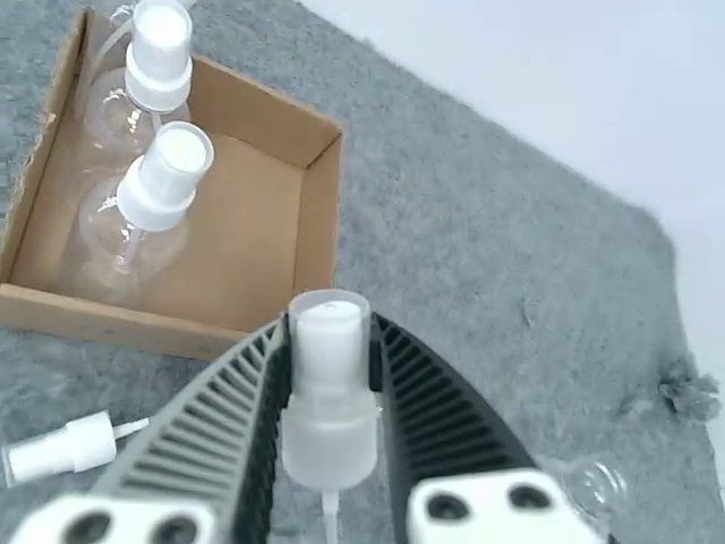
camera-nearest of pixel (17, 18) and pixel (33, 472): pixel (33, 472)
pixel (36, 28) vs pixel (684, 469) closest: pixel (36, 28)
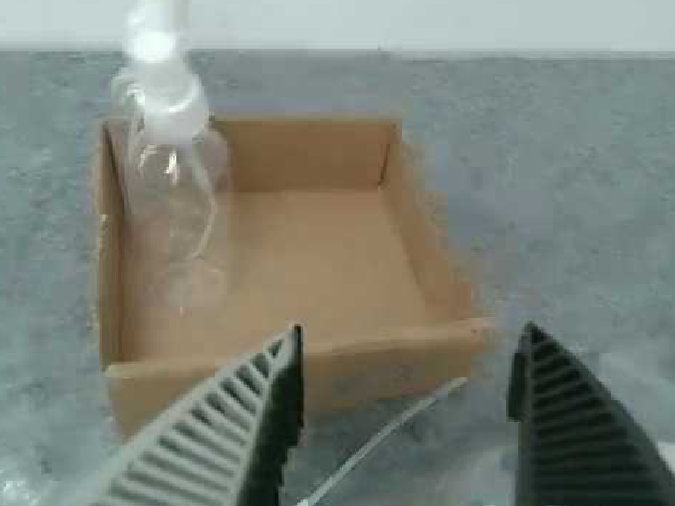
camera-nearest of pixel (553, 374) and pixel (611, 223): pixel (553, 374)
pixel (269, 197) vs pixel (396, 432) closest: pixel (396, 432)
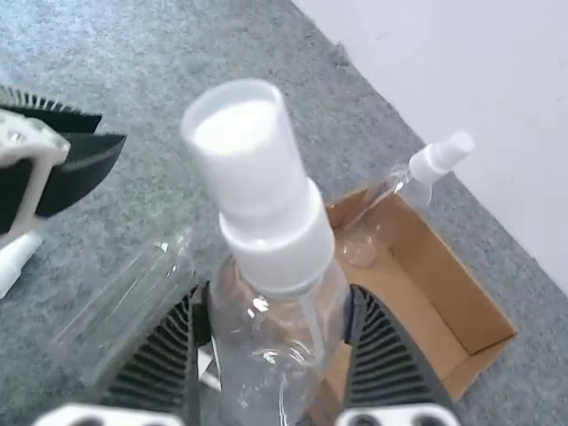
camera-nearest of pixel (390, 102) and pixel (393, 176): pixel (393, 176)
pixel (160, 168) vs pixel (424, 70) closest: pixel (160, 168)
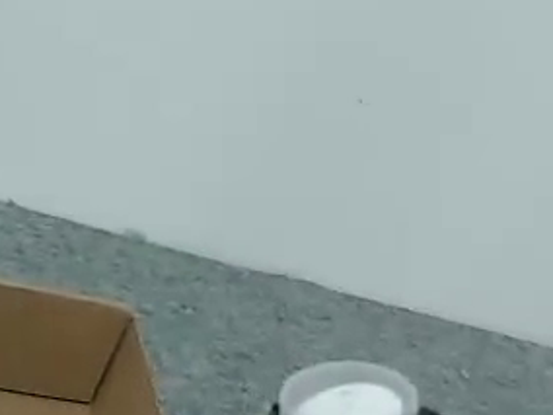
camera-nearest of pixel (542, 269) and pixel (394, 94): pixel (394, 94)
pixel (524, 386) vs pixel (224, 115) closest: pixel (224, 115)
